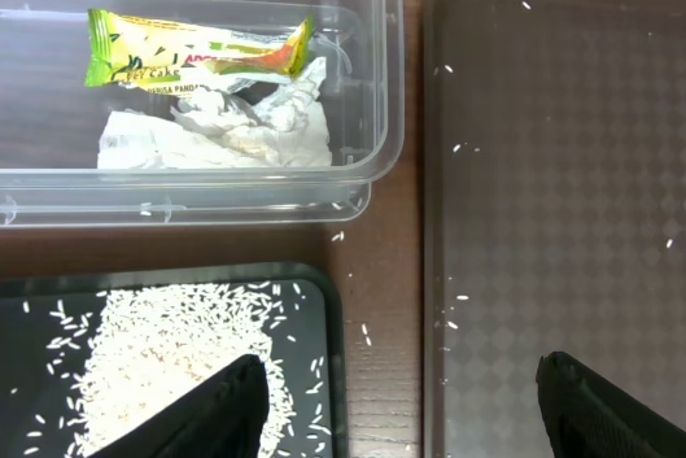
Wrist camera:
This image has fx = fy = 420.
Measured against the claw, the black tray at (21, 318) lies left.
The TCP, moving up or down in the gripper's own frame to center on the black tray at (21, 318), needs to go 7.5 centimeters down.
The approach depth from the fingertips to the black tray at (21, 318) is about 11.3 centimeters.
